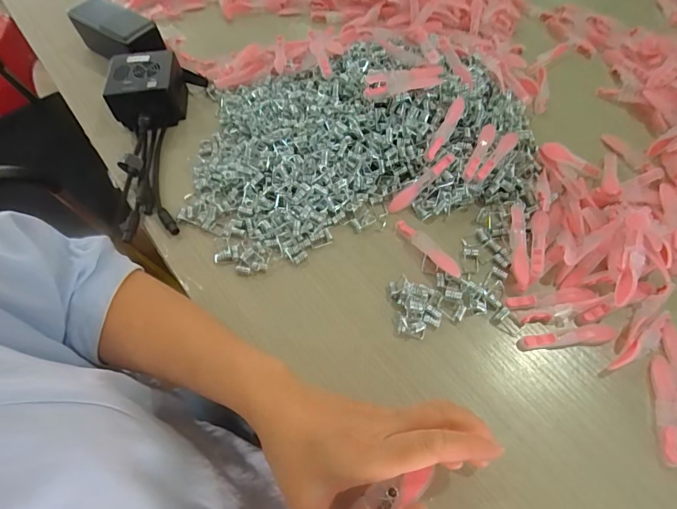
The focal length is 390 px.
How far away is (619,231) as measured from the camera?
33.7cm

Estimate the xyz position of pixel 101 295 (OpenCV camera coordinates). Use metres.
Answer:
(-0.176, 0.031, 0.287)

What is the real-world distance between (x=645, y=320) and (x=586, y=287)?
0.155ft

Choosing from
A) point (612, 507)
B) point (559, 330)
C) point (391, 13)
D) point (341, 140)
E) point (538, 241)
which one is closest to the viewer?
point (612, 507)

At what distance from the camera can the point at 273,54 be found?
1.642 feet

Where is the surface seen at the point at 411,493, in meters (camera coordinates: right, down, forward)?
(0.045, 0.147, 0.240)

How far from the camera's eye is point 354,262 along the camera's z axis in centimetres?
35.8

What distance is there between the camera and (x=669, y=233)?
1.141 feet

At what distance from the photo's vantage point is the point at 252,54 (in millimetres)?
516

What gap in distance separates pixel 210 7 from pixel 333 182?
437 mm

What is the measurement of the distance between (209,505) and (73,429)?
134 millimetres

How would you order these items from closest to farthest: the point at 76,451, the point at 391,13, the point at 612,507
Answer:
1. the point at 76,451
2. the point at 612,507
3. the point at 391,13

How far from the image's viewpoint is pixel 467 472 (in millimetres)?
268

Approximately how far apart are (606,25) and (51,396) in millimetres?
710

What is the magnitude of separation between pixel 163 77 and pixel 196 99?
58mm

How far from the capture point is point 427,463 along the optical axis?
0.221 meters

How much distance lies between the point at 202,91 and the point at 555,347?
489 millimetres

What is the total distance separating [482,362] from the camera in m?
0.311

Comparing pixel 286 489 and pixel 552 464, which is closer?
pixel 286 489

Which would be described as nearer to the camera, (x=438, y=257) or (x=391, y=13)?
(x=438, y=257)

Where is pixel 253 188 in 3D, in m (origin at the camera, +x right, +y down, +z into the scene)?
(-0.085, -0.066, 0.391)

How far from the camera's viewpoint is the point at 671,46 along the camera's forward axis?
1.552 ft

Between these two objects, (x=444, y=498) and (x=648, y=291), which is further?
(x=648, y=291)
